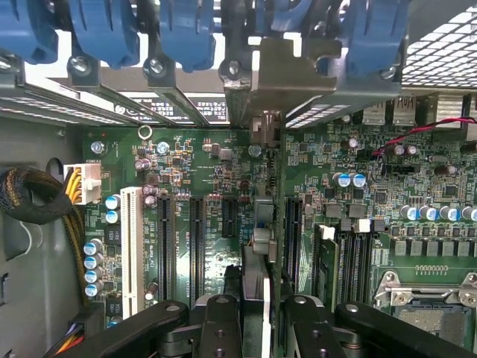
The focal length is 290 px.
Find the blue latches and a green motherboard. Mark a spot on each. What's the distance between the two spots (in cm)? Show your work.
Blue latches: pixel (186, 29), depth ≈ 6.4 cm
Green motherboard: pixel (209, 171), depth ≈ 18.9 cm
Difference across the image ≈ 2.8 cm
Depth difference = 18.9 − 6.4 = 12.5 cm
Total distance = √(difference across the image² + depth difference²) = √(2.8² + 12.5²) = 12.8 cm
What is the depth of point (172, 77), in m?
0.08
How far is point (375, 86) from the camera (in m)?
0.08
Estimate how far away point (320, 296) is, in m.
0.19
